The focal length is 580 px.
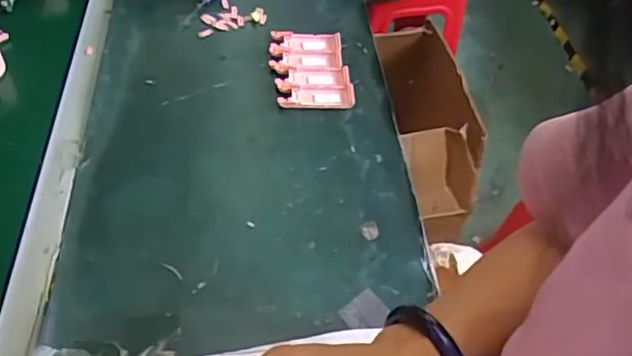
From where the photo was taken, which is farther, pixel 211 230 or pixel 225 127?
pixel 225 127

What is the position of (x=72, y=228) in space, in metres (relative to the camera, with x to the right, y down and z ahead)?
(-0.268, 0.055, 0.639)

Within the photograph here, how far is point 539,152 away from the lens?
1.226ft

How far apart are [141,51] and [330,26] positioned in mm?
291

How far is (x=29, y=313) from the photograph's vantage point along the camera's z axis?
566 mm

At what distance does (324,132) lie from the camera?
0.772m

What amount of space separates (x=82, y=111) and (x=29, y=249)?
0.212m

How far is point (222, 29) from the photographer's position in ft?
2.915

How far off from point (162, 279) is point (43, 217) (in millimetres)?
151

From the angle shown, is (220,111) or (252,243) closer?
(252,243)

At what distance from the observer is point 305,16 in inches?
36.06

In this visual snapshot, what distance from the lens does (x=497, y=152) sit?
67.75 inches

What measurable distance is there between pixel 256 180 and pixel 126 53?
291mm

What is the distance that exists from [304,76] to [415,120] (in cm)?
82.3

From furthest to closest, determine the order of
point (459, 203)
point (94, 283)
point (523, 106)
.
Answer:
point (523, 106), point (459, 203), point (94, 283)

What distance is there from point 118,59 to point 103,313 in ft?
1.232

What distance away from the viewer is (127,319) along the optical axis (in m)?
0.585

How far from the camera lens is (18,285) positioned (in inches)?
22.83

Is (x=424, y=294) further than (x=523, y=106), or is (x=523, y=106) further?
(x=523, y=106)

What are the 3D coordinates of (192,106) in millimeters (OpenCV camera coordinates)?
(-166, -95, 773)

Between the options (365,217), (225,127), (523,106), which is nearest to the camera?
(365,217)

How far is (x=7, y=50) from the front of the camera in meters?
0.828

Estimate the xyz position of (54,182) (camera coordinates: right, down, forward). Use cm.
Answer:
(-30.3, 0.5, 67.1)
